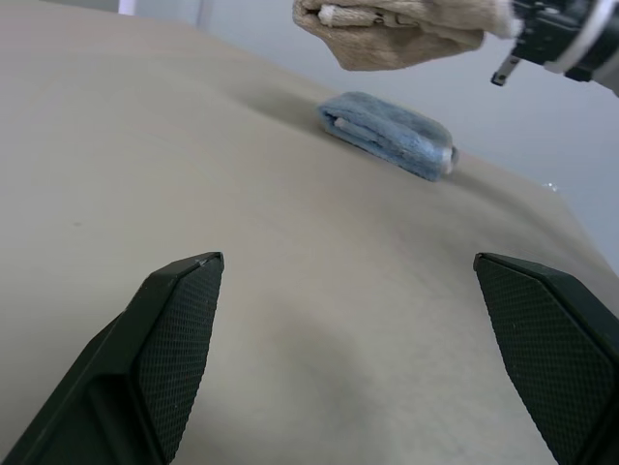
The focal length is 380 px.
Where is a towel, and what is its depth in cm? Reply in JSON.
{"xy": [396, 29], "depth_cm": 28.6}
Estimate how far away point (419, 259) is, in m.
0.26
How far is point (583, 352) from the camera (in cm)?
6.3
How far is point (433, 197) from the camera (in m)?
0.39
